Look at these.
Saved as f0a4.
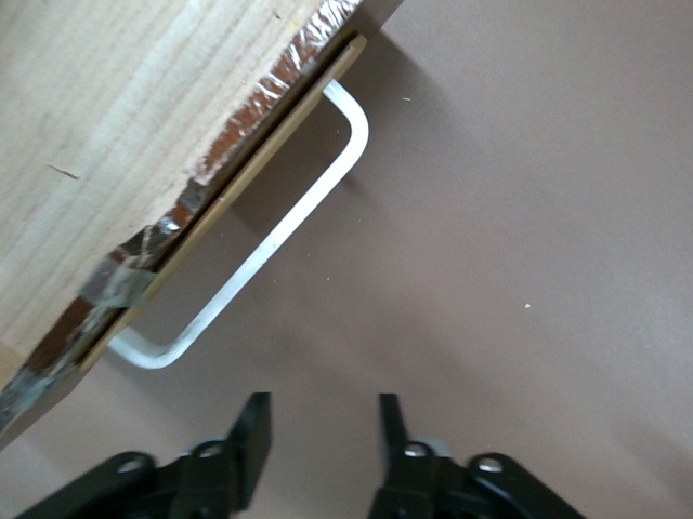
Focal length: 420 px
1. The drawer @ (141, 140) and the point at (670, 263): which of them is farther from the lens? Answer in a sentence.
Measured from the camera, the farther of the drawer @ (141, 140) and the point at (670, 263) is the point at (670, 263).
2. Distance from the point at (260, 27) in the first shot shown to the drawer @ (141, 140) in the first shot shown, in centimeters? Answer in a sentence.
The 3D distance between the drawer @ (141, 140) in the first shot shown and the point at (260, 27) in the first shot shown comes to 8.2 cm.
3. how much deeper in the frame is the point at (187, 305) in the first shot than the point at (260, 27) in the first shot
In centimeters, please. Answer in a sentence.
From the viewpoint, the point at (187, 305) in the first shot is farther than the point at (260, 27) in the first shot by approximately 16.0 cm.
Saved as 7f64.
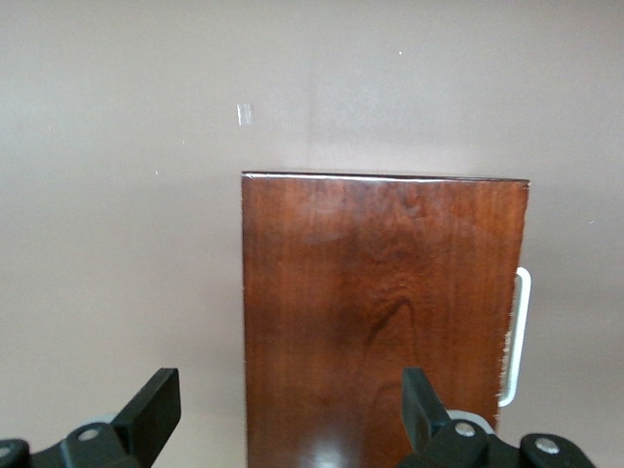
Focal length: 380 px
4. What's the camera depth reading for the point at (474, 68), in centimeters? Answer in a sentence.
The range from the camera to the point at (474, 68) is 49.9 cm.
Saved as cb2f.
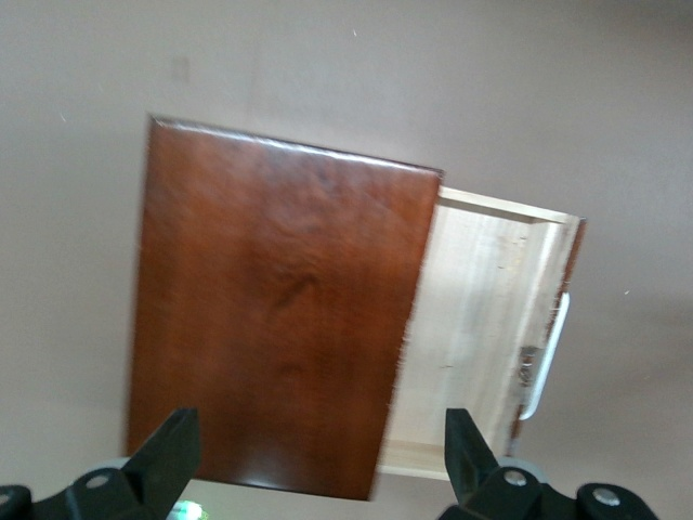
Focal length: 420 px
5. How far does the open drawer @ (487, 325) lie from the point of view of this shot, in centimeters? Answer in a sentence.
The camera's distance to the open drawer @ (487, 325) comes out to 49.5 cm.
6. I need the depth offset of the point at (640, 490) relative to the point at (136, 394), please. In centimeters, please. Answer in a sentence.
The depth gap between the point at (136, 394) and the farther point at (640, 490) is 28.4 cm.
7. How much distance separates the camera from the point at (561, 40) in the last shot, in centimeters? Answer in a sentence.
From the look of it, the point at (561, 40) in the last shot is 54.1 cm from the camera.
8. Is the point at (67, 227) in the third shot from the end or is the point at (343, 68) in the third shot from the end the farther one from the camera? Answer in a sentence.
When the point at (67, 227) in the third shot from the end and the point at (343, 68) in the third shot from the end are compared by camera distance, the farther is the point at (67, 227) in the third shot from the end.
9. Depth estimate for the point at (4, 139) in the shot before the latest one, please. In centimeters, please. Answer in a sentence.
The image puts the point at (4, 139) in the shot before the latest one at a depth of 59.4 cm.
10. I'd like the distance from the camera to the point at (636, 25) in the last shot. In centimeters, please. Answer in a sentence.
The distance from the camera to the point at (636, 25) in the last shot is 54.0 cm.
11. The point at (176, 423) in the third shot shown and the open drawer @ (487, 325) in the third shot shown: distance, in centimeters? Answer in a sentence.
In the real scene, the point at (176, 423) in the third shot shown and the open drawer @ (487, 325) in the third shot shown are separated by 42.0 cm, point to point.
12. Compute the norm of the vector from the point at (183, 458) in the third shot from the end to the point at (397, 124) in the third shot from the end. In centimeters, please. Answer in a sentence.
In the real scene, the point at (183, 458) in the third shot from the end and the point at (397, 124) in the third shot from the end are separated by 26.6 cm, point to point.
